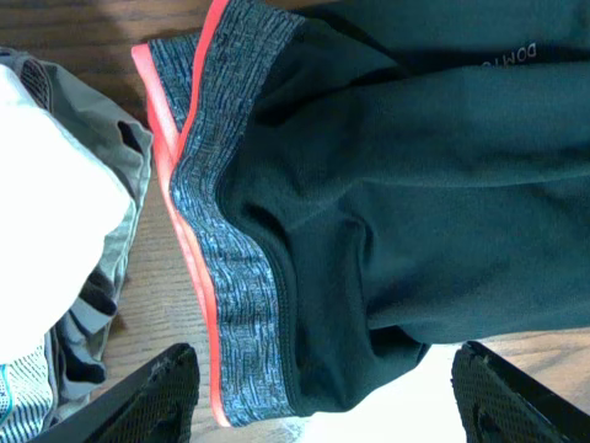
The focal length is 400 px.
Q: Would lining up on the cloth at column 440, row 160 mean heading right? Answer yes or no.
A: Yes.
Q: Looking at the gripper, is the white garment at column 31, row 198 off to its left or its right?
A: left
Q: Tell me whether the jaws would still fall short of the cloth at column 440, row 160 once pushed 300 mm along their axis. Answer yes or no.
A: No.
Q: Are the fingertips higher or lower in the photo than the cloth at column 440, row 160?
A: Lower.
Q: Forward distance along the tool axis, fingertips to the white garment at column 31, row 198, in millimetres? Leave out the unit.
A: 53
